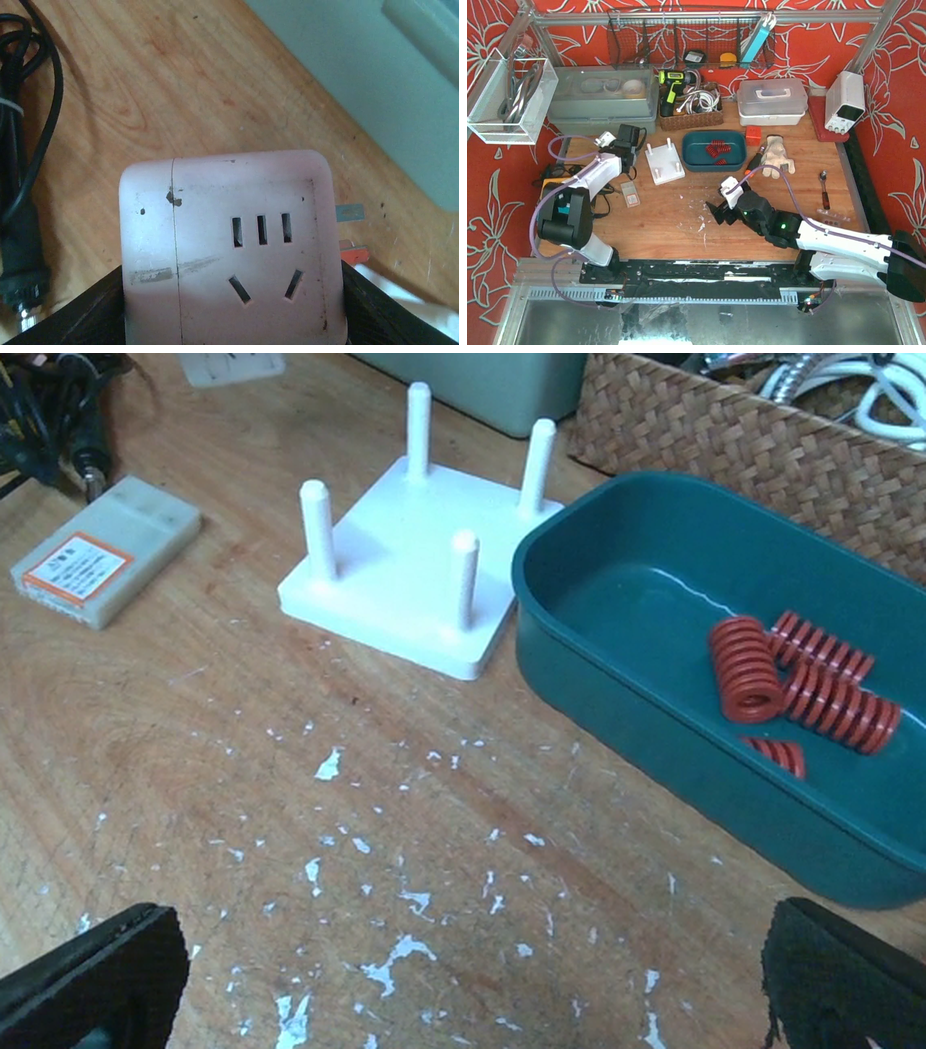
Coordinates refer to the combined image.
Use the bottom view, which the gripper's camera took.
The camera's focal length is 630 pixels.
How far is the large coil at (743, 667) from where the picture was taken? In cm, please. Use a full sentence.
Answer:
The estimated depth of the large coil at (743, 667) from the camera is 31.7 cm.
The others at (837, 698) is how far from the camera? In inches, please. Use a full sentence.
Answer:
From where the picture was taken, the others at (837, 698) is about 12.2 in away.
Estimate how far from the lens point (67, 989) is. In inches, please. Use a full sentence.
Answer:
Along the camera's viewing axis, point (67, 989) is 2.7 in out.
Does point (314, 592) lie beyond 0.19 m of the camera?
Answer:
Yes
